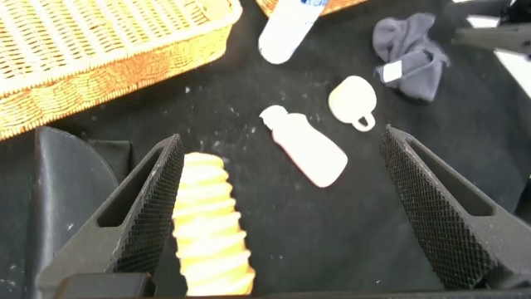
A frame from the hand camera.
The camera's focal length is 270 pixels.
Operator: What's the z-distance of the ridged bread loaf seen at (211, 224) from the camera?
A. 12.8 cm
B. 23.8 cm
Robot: B.
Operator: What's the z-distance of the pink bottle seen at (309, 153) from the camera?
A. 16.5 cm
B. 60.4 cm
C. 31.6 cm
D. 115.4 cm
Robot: C.
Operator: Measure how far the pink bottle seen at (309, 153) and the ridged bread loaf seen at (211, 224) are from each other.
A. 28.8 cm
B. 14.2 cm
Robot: B.
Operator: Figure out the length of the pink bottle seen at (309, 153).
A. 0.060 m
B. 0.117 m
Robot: B.
